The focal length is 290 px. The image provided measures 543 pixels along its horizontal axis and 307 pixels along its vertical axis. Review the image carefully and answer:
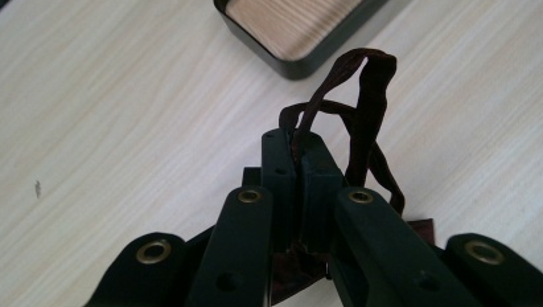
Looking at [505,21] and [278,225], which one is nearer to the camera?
[278,225]

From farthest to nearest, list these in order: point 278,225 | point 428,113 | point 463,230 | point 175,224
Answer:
point 175,224 > point 428,113 > point 463,230 > point 278,225

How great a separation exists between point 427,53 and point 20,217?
1.184 ft

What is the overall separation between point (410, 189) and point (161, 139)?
0.191 meters

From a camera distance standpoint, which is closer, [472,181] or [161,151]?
[472,181]

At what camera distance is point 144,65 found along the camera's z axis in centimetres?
25.9

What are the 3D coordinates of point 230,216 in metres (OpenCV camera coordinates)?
(-0.010, 0.015, 0.068)

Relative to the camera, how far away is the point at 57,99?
27.4 centimetres

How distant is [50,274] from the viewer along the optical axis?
0.757 ft

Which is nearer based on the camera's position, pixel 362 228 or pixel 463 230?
pixel 362 228

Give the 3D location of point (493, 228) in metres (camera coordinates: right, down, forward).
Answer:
(0.134, 0.045, 0.172)

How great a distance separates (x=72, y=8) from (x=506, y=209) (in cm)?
41.8

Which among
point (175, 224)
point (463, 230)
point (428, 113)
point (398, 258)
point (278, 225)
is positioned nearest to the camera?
point (398, 258)

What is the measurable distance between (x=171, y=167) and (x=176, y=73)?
8.3 centimetres

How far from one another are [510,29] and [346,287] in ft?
0.737

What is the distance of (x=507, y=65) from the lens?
0.191 m

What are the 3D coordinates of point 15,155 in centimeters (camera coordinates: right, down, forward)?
(-24.4, 0.2, 26.9)

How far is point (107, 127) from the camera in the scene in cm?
25.2

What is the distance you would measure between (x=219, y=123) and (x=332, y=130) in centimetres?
8.8

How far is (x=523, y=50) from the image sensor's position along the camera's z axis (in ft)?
0.626

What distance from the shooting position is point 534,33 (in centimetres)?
19.2

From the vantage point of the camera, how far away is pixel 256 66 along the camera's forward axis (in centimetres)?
23.2

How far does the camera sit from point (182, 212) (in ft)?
0.714
